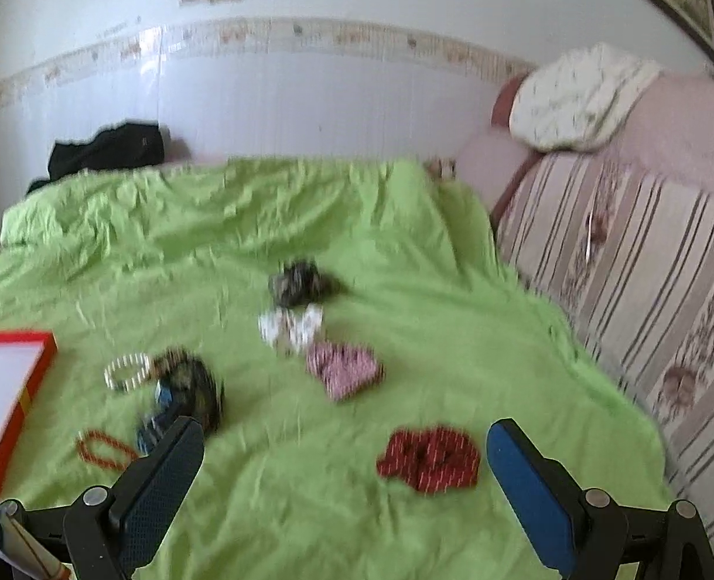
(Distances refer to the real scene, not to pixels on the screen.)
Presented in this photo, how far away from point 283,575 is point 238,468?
115mm

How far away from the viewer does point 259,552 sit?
0.696 feet

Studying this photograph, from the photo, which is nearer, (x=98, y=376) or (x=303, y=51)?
(x=98, y=376)

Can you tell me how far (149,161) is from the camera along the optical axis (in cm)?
74.2

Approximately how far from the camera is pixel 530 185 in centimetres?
64.6

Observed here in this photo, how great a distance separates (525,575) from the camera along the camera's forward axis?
0.626 ft

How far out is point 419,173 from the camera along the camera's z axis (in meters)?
0.678

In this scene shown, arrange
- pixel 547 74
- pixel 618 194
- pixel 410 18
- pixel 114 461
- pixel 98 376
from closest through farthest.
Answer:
pixel 114 461
pixel 98 376
pixel 618 194
pixel 547 74
pixel 410 18

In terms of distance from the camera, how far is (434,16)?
0.778 m

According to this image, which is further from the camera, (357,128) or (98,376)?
(357,128)

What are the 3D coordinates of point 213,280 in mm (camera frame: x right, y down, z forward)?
(-248, -18, 590)

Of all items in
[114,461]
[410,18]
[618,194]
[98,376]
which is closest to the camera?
[114,461]

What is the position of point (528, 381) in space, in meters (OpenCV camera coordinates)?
(0.223, 0.114, 0.417)

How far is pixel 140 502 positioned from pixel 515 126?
2.679ft

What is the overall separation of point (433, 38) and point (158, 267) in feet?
2.957

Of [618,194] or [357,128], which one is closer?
[618,194]

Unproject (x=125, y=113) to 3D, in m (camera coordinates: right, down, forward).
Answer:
(-0.642, -0.513, 0.772)

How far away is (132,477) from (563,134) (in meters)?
0.728

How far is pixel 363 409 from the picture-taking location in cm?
37.2

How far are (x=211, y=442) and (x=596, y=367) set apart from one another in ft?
1.608

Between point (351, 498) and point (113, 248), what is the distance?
0.640 m

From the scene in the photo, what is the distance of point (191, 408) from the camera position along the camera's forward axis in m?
0.312

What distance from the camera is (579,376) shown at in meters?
0.425
